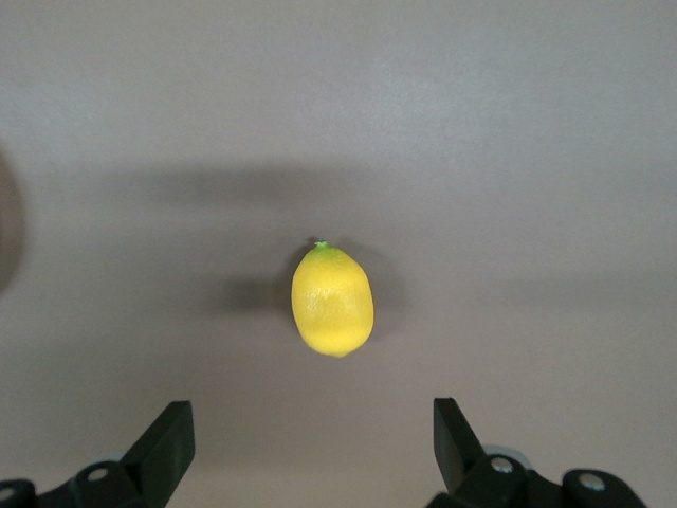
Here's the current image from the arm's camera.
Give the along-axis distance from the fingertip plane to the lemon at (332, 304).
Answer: Approx. 141 millimeters
